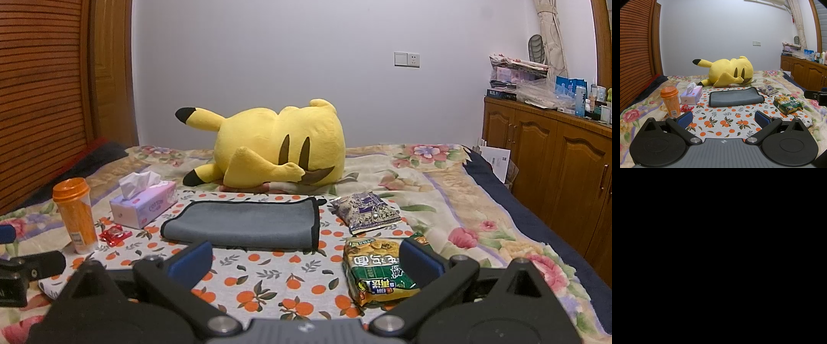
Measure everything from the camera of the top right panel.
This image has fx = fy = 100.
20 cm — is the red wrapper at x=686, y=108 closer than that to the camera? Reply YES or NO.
NO.
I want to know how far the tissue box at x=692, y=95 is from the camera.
Maybe 48.7 cm.
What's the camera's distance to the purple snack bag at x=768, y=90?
Estimated at 59.7 cm.
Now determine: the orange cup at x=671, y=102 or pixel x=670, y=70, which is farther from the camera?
My answer is pixel x=670, y=70.
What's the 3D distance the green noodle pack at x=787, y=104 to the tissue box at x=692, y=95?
Estimated: 49.3 cm.
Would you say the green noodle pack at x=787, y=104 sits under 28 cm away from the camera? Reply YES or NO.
NO.
